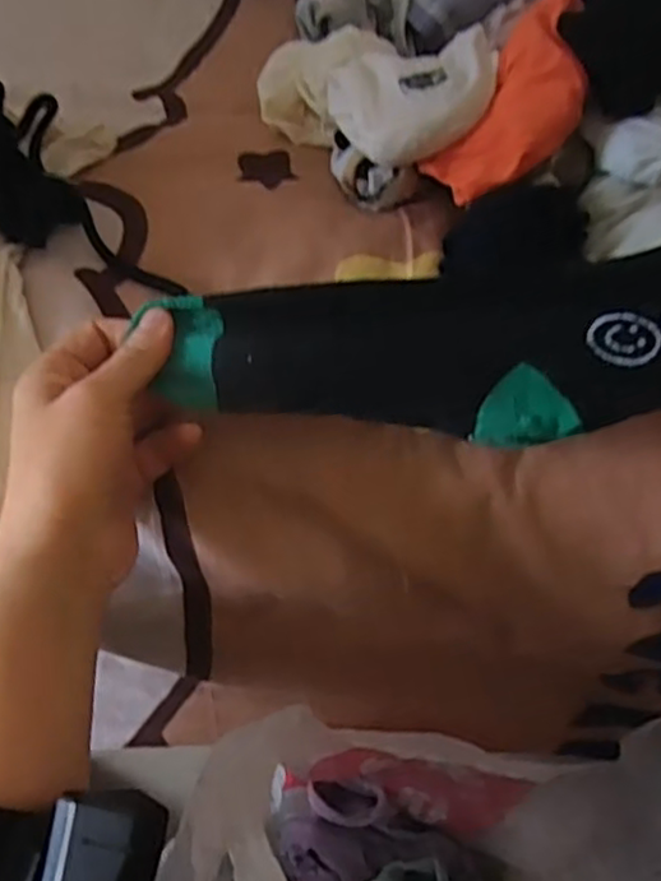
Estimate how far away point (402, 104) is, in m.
0.430
